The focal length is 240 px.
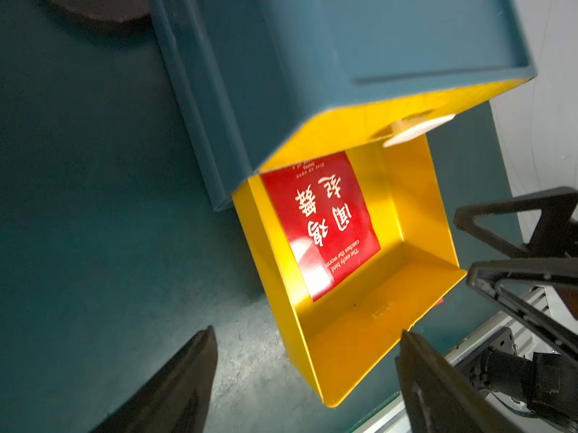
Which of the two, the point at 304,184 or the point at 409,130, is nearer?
the point at 409,130

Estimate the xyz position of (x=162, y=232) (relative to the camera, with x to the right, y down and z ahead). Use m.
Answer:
(-0.122, 0.015, 0.248)

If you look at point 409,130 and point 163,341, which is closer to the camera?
point 409,130

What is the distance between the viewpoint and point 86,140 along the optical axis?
0.232 meters

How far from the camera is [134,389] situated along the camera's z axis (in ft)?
0.749

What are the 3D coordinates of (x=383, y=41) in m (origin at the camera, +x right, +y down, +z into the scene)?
(0.036, -0.063, 0.088)

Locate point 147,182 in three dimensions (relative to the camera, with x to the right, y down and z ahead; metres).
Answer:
(-0.136, -0.031, 0.247)

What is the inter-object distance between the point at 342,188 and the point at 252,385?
216mm

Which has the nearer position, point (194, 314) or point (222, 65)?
point (222, 65)

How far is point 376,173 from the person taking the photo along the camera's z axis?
27.7cm

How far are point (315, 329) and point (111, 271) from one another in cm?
19.0

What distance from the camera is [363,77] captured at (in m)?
0.082

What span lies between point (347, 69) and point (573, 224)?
0.229 metres

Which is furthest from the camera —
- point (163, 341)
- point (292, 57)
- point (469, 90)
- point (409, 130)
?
point (163, 341)

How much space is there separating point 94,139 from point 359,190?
0.252 m

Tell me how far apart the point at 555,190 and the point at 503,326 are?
0.404 metres

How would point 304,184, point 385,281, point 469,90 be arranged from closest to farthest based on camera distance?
point 469,90 < point 304,184 < point 385,281

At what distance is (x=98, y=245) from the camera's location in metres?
0.228

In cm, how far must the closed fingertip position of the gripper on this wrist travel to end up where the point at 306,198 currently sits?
13.3

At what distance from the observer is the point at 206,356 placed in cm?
9.3

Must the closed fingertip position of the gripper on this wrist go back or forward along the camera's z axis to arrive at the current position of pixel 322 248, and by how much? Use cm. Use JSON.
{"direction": "forward", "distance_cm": 12.4}

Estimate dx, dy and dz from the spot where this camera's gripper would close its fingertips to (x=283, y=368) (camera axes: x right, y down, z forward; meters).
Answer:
(-0.013, 0.113, 0.184)

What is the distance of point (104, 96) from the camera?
0.241 m

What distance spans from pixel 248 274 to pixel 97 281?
13.1 cm

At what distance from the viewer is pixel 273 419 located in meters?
0.271

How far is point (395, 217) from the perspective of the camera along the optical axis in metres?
0.287

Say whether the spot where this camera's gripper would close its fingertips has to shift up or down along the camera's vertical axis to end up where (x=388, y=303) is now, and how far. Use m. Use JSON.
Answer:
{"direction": "down", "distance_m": 0.033}
